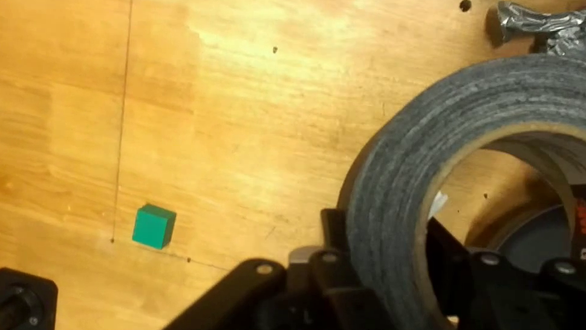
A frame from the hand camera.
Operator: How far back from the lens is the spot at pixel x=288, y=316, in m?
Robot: Approximately 0.118 meters.
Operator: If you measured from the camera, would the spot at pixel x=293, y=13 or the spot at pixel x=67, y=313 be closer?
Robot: The spot at pixel x=293, y=13.
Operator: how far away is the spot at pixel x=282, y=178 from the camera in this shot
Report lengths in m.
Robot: Approximately 0.427 meters.
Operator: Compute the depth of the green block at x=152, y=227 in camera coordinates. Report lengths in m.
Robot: Approximately 0.437 meters.
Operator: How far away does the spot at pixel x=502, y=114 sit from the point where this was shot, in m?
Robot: Approximately 0.138 meters.
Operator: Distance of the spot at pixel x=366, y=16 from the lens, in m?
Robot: Approximately 0.389 meters.
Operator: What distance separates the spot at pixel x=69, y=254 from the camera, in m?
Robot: Approximately 0.487 meters.
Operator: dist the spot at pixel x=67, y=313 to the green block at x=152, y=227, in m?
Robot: Approximately 0.176 meters.
